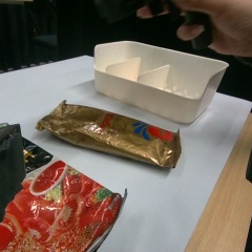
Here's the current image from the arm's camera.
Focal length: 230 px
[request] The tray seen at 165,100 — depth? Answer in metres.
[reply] Approximately 0.385 m
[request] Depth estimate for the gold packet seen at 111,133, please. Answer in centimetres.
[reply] Approximately 30.5 cm
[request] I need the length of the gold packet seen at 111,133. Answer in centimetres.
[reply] Approximately 19.4 cm
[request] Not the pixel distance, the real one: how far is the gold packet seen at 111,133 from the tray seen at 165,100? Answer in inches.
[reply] Approximately 5.2 in
